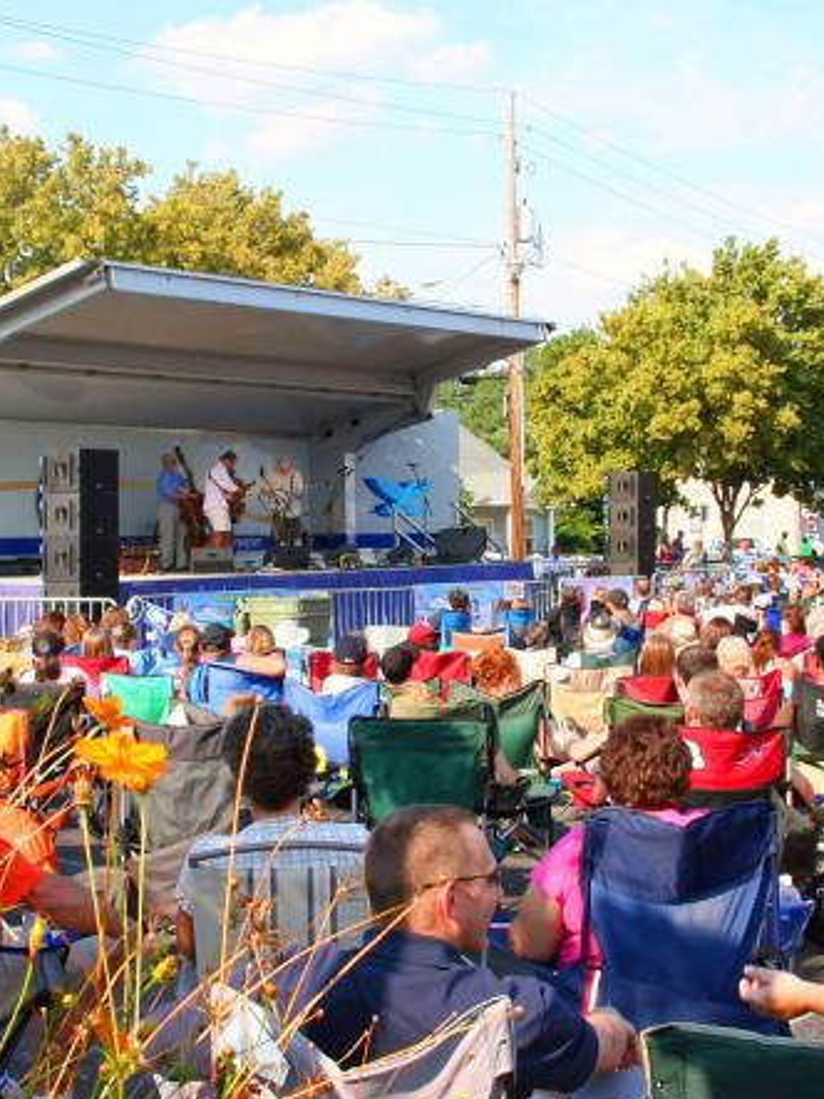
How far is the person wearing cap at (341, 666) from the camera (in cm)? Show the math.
Edges: (359, 630), (340, 692)
Physical size ≈ 34.5 cm
Size in the image = √((359 − 340)² + (692 − 630)²) = 65 px
Focal length ≈ 1560 px
Distance = focal length × physical size ÷ size in the image = 1560 × 34.5 ÷ 65 = 828.0 cm
